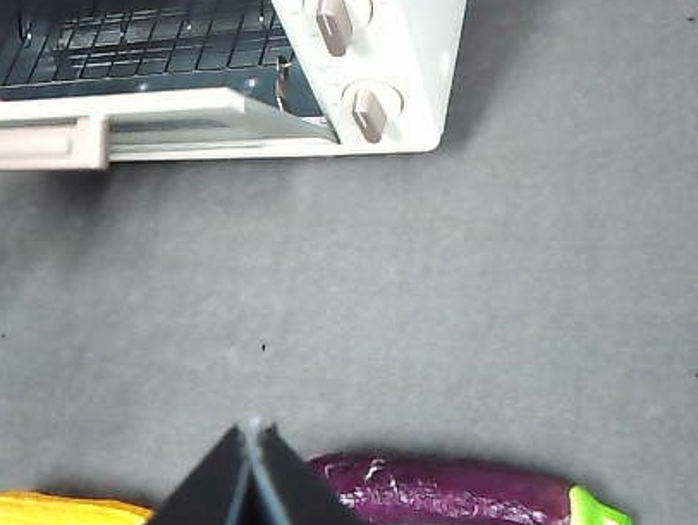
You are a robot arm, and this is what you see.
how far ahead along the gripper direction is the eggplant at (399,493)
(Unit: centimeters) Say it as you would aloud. Twenty-one centimetres.
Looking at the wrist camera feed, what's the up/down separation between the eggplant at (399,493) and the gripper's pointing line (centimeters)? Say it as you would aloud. Sixteen centimetres down.
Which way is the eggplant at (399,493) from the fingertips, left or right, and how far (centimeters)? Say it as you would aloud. Seven centimetres right.
